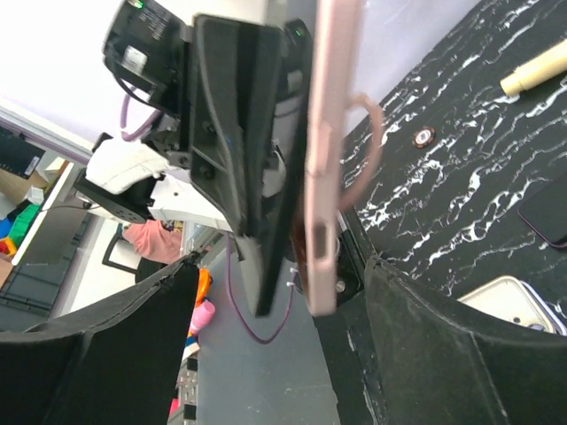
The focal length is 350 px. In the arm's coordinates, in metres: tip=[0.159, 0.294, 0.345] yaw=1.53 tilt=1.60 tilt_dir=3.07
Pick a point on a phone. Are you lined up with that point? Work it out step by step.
Phone: at (544, 210)
Spot straight below the gripper: (280, 262)
Error right in the picture ≈ 0.080 m
Error up in the picture ≈ 0.177 m
Picture right, in the arm's axes = (cos(yaw), sin(yaw)) = (cos(1.53), sin(1.53)) = (0.041, 0.999)
Picture up, in the arm's axes = (-sin(yaw), cos(yaw)) = (-0.999, 0.041)
Move = error right × picture right + error up × picture up = 0.080 × (0.041, 0.999) + 0.177 × (-0.999, 0.041) = (-0.174, 0.087) m
New position = tip + move = (0.159, 0.294) + (-0.174, 0.087) = (-0.015, 0.381) m
Length of the move = √((-0.174)² + 0.087²) = 0.195 m
Lined up (within 0.02 m)? 0.195 ≥ 0.02, so no
